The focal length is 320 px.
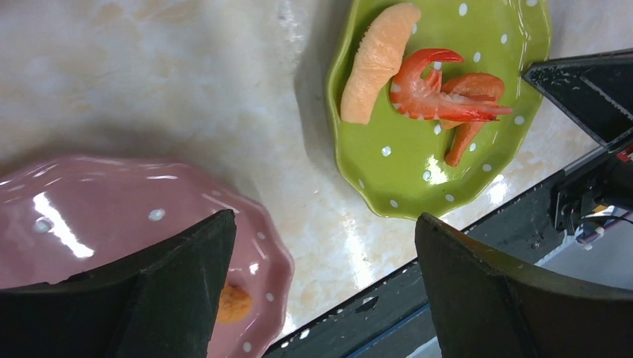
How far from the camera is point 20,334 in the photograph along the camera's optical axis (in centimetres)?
5.0

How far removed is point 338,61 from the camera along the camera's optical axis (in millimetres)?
181

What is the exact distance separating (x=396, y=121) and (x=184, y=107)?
13.9 centimetres

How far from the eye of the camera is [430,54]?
0.651ft

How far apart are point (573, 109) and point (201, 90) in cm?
26.8

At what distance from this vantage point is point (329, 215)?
242mm

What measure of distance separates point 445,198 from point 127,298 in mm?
245

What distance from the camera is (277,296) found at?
22.3cm

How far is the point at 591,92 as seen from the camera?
23.4 centimetres

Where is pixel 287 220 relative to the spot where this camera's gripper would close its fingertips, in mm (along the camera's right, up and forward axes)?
(-24, -10, 78)

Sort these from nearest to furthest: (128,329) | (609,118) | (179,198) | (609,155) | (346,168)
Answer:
1. (128,329)
2. (179,198)
3. (346,168)
4. (609,118)
5. (609,155)

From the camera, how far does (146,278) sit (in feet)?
0.253

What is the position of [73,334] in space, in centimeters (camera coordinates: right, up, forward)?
(-4.4, -2.7, 5.6)

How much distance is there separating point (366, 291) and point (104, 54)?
0.844ft

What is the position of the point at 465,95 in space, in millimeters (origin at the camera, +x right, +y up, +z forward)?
(97, 57, 216)

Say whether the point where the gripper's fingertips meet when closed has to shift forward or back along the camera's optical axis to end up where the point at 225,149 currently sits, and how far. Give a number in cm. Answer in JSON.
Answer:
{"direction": "forward", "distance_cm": 4.2}

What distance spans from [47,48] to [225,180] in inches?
4.04

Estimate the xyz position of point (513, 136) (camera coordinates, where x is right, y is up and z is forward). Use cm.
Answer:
(16.3, 3.6, 27.1)

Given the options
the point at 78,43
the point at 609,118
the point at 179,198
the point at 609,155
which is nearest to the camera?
the point at 78,43

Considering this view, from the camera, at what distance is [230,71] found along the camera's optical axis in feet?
0.579

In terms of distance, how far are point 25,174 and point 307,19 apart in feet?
0.513

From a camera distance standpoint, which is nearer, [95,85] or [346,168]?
[95,85]

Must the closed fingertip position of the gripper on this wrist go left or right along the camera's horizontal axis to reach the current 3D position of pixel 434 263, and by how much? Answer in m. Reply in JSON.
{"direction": "right", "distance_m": 0.043}

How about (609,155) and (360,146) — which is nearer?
(360,146)

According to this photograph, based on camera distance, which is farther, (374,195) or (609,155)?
(609,155)

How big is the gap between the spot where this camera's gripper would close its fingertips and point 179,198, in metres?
0.084

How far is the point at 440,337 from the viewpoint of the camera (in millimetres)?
115
